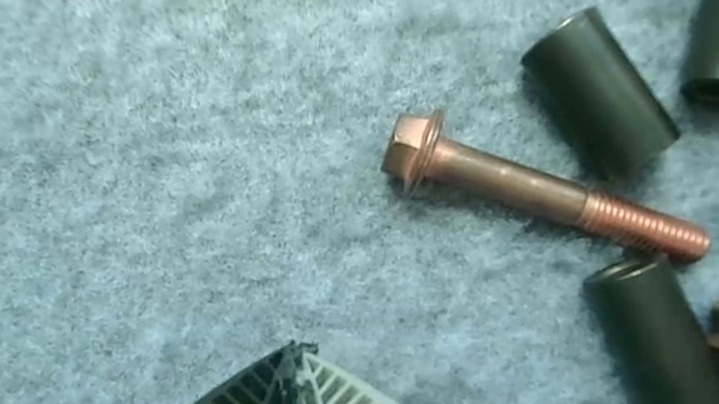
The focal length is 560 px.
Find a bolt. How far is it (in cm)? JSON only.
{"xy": [532, 193], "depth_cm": 13.2}
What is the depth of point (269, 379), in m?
0.122
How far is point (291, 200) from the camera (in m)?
0.145
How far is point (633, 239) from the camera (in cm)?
13.1
